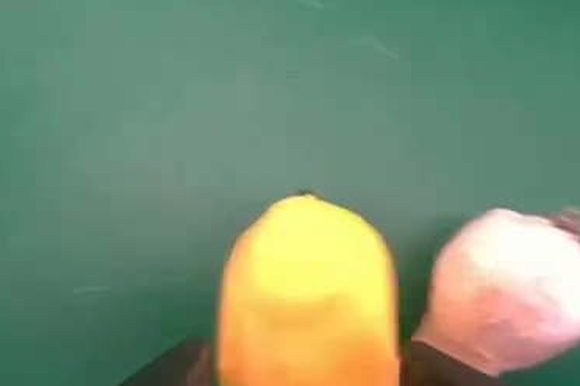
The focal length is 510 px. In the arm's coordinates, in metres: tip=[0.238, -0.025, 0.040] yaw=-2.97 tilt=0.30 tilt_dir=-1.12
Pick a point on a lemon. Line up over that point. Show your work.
Lemon: at (307, 330)
Going straight down, the gripper lands at: (311, 356)
Offset right in the image ≈ -0.001 m
Offset up in the image ≈ 0.006 m
Image right, in the arm's axes = (cos(yaw), sin(yaw)) = (cos(-2.97), sin(-2.97)) = (-0.985, -0.171)
Image up, in the arm's axes = (-sin(yaw), cos(yaw)) = (0.171, -0.985)
Move = offset right × image right + offset up × image up = -0.001 × (-0.985, -0.171) + 0.006 × (0.171, -0.985) = (0.002, -0.006) m
Goal = tip + move = (0.238, -0.025) + (0.002, -0.006) = (0.240, -0.031) m
Length of the move = √(0.002² + (-0.006)²) = 0.006 m
Lined up before the move (within 0.02 m)? 0.006 < 0.02, so yes
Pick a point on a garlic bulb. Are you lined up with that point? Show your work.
Garlic bulb: at (515, 291)
Going straight down, the gripper lands at: (311, 356)
Offset right in the image ≈ 0.049 m
Offset up in the image ≈ 0.013 m
Image right, in the arm's axes = (cos(yaw), sin(yaw)) = (cos(-2.97), sin(-2.97)) = (-0.985, -0.171)
Image up, in the arm's axes = (-sin(yaw), cos(yaw)) = (0.171, -0.985)
Move = offset right × image right + offset up × image up = 0.049 × (-0.985, -0.171) + 0.013 × (0.171, -0.985) = (-0.046, -0.021) m
Goal = tip + move = (0.238, -0.025) + (-0.046, -0.021) = (0.192, -0.046) m
Length of the move = √((-0.046)² + (-0.021)²) = 0.051 m
Lined up (within 0.02 m)? 0.051 ≥ 0.02, so no
